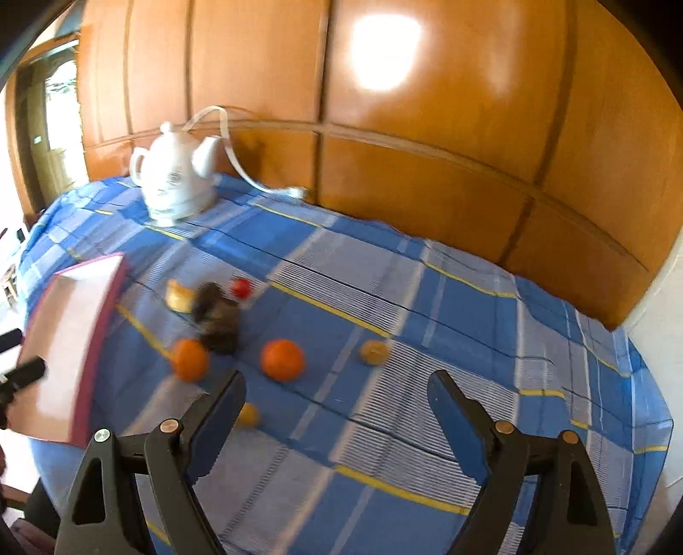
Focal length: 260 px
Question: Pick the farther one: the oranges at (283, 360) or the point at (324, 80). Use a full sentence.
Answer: Of the oranges at (283, 360) and the point at (324, 80), the more distant from the viewpoint is the point at (324, 80).

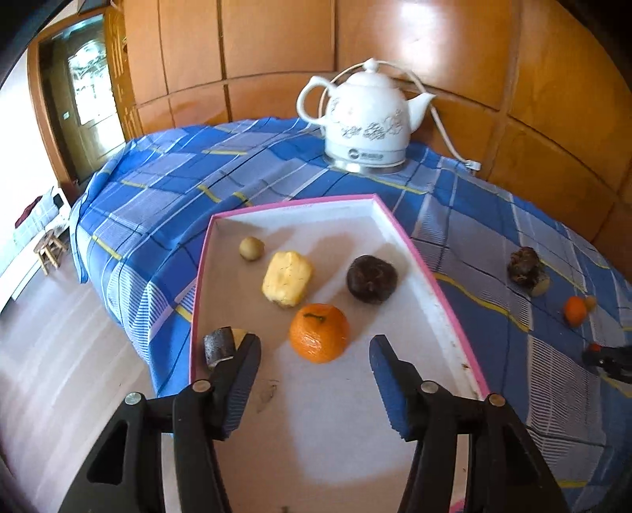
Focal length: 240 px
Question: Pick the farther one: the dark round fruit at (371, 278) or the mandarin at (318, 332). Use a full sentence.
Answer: Of the dark round fruit at (371, 278) and the mandarin at (318, 332), the more distant from the viewpoint is the dark round fruit.

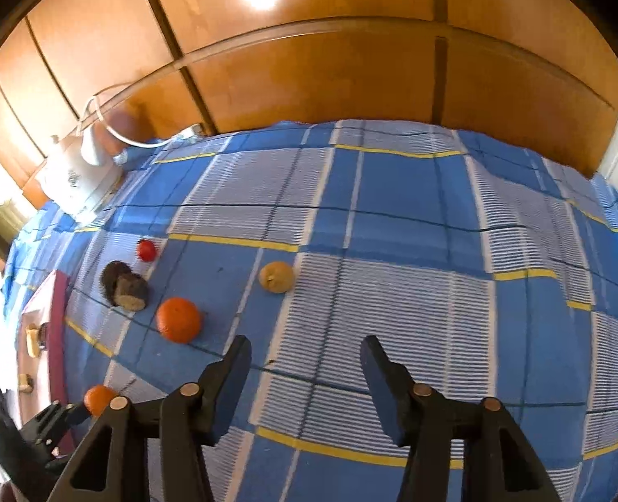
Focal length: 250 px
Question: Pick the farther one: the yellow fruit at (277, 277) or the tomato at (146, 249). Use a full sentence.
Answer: Of the yellow fruit at (277, 277) and the tomato at (146, 249), the more distant from the viewpoint is the tomato.

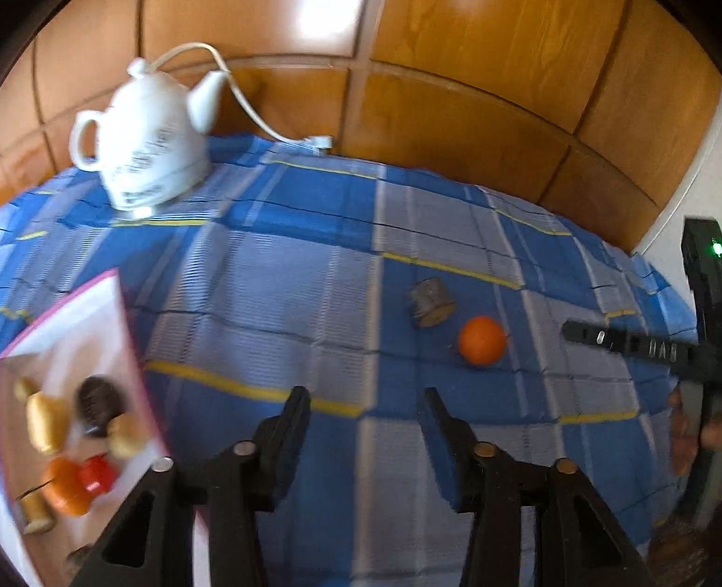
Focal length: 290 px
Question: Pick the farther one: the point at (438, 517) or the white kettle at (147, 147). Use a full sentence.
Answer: Of the point at (438, 517) and the white kettle at (147, 147), the more distant from the viewpoint is the white kettle at (147, 147).

